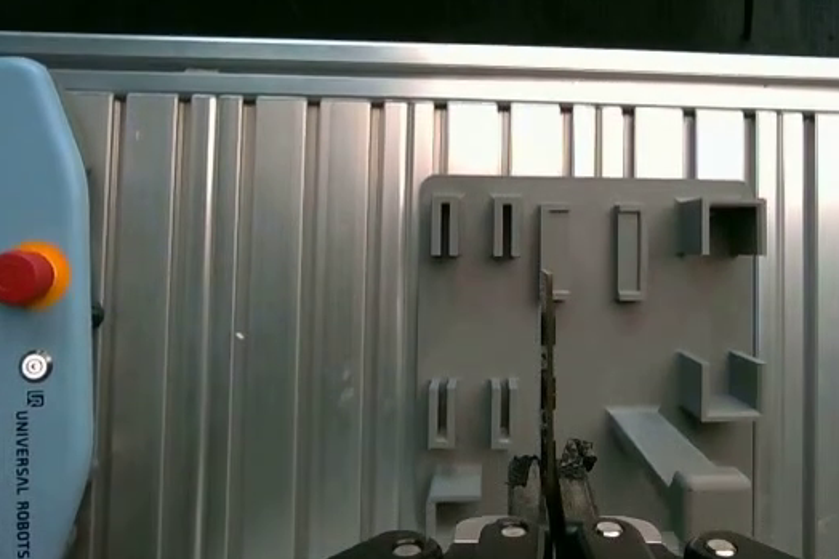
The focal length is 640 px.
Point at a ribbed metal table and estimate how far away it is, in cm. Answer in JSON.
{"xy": [284, 305], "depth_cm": 38.5}
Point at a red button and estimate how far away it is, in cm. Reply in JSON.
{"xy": [23, 276], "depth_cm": 32.5}
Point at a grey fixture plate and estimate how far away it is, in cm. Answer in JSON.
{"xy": [590, 354], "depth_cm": 38.6}
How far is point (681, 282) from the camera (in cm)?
39.0
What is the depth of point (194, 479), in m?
0.38
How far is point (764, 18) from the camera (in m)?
1.21
